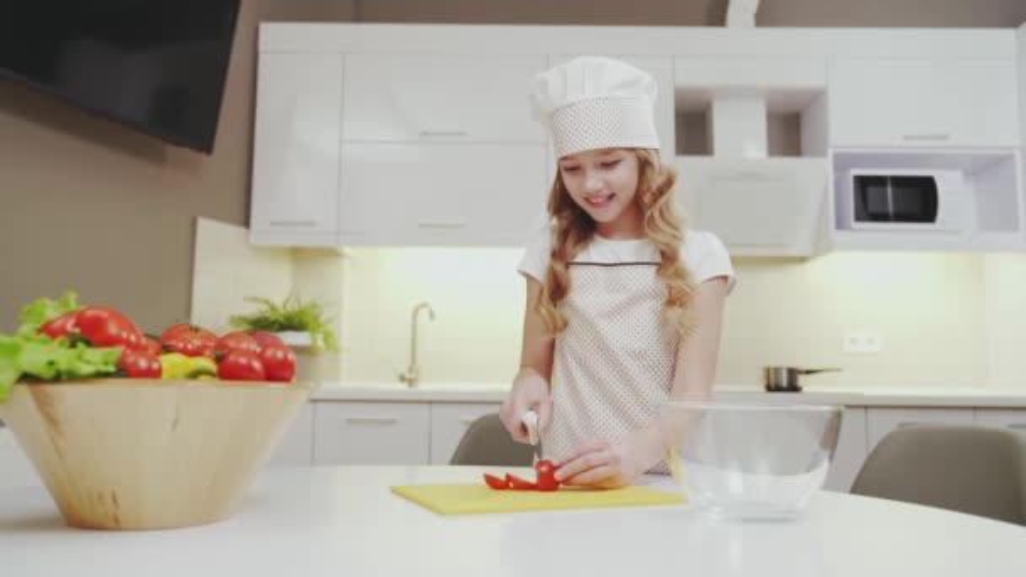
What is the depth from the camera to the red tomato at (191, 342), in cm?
77.9
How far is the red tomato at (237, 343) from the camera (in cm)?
77.0
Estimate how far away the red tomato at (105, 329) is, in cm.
69.6
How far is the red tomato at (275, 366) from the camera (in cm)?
77.0
